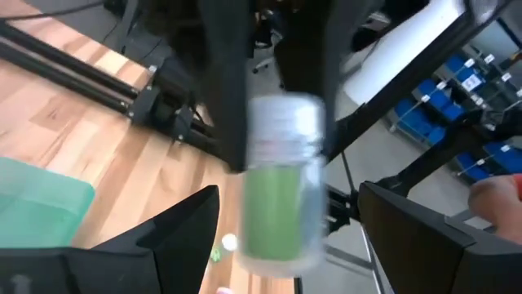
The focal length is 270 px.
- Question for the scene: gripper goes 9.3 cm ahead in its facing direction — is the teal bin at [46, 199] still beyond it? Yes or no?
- Yes.
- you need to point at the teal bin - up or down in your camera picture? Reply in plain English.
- Shift down.
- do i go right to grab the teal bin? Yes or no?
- No.
